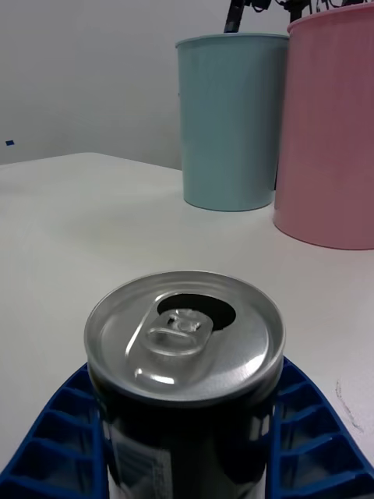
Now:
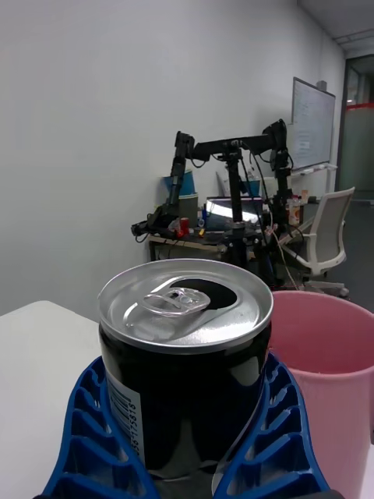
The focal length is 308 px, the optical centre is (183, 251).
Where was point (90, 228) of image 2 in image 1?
[135, 122]
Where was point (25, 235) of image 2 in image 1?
[72, 116]
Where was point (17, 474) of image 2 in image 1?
[68, 213]
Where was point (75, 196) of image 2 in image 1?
[123, 84]
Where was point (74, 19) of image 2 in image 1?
out of view
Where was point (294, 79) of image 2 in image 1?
out of view
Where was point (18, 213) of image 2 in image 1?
[67, 91]
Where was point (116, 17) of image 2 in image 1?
out of view
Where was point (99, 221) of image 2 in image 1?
[144, 116]
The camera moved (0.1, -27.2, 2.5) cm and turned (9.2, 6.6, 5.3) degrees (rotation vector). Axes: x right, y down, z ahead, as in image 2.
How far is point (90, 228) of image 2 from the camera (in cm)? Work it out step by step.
Match in image 1: (135, 122)
Lens distortion: small
Without the rotation = (135, 122) rotated by (-9.2, -6.6, -5.3) degrees = (92, 181)
Parallax in y = 181 - 228 = -47 px
Pixels from centre = 181 - 251 = -70 px
Depth = (focal length × move down - pixels from centre × move ahead) / parallax = (308 × (-27.2) - (-70) × 2.5) / (-47) = (-8377.6 - (-175)) / (-47) = -8202.6 / (-47) = 174.5 cm
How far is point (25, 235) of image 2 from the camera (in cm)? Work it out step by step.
Match in image 1: (72, 116)
Lens distortion: small
Without the rotation = (72, 116) rotated by (-9.2, -6.6, -5.3) degrees = (27, 178)
Parallax in y = 178 - 235 = -57 px
Pixels from centre = 178 - 251 = -73 px
Depth = (focal length × move down - pixels from centre × move ahead) / parallax = (308 × (-27.2) - (-73) × 2.5) / (-57) = (-8377.6 - (-182.5)) / (-57) = -8195.1 / (-57) = 143.8 cm
